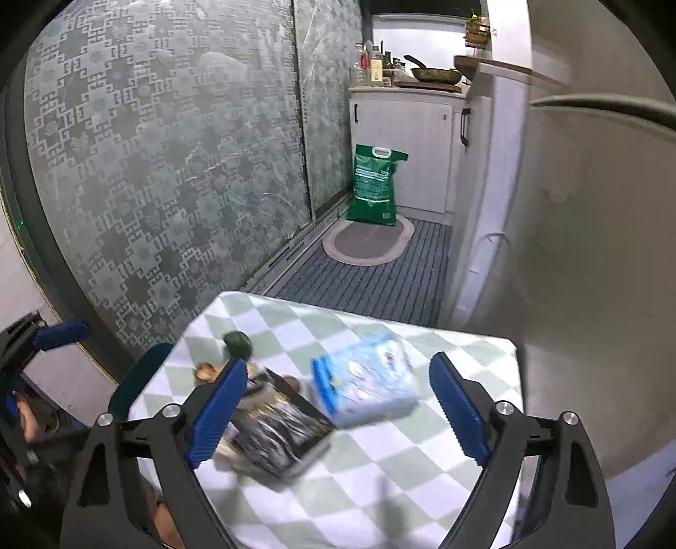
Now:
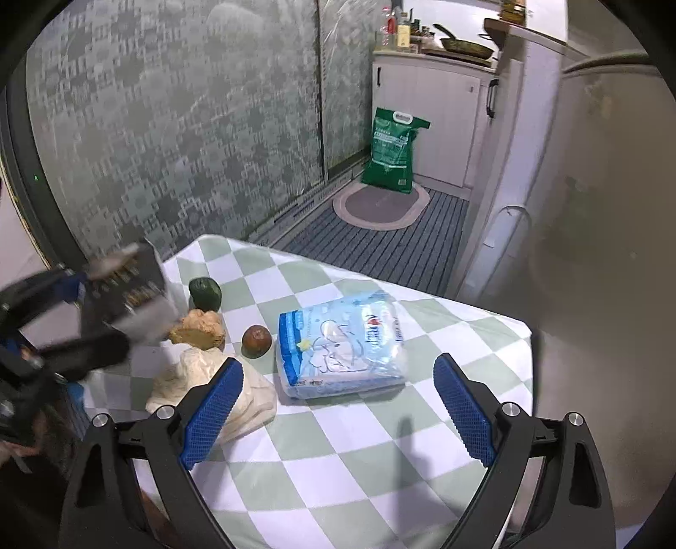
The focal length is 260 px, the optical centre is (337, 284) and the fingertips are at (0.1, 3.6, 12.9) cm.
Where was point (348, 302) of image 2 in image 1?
[366, 344]
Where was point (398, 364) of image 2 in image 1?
[413, 388]
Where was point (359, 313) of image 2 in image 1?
[377, 353]
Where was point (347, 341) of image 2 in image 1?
[370, 376]
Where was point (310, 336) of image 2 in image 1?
[340, 375]
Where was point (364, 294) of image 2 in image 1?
[378, 337]
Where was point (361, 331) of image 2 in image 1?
[381, 367]
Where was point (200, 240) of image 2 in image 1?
[221, 297]
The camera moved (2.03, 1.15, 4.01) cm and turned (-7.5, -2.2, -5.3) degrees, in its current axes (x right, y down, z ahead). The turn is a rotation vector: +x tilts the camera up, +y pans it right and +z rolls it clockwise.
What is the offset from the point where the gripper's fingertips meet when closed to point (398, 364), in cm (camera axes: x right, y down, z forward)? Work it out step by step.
Match in image 1: (413, 388)
Lens distortion: too large to triangulate
Depth by eye ≈ 13.4 cm
Right of the camera ≈ 3.3 cm
Down from the camera ≈ 4.3 cm
Offset = (right, down, depth) − fingertips = (3.3, 4.3, 13.4) − (0.1, 3.6, 12.9) = (3.2, 0.7, 0.5) cm
Would closing now pinch that exact spot? maybe
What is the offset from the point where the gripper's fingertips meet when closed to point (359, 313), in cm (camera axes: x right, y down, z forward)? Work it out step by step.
Match in image 1: (377, 353)
Lens distortion: small
Corrected for the turn = (377, 353) rotated by (7.5, 2.2, 5.3) degrees = (381, 322)
Parallax in x = 381 − 359 = 22 px
Pixels from centre = 381 − 337 = 44 px
Depth = (focal length × move right − pixels from centre × move ahead) ÷ parallax = (260 × 2.03 − 44 × 4.01) ÷ 22 = (527.8 − 176.44) ÷ 22 = 351.36 ÷ 22 = 16.0 cm
Right of the camera = (x − centre x) × depth ÷ focal length = (359 − 337) × 16.0 ÷ 260 = 1.4 cm
Down from the camera = (y − centre y) × depth ÷ focal length = (313 − 284) × 16.0 ÷ 260 = 1.8 cm
Offset = (right, down, depth) − fingertips = (1.4, 1.8, 16.0) − (0.1, 3.6, 12.9) = (1.3, -1.8, 3.1) cm
Would closing now pinch that exact spot? no
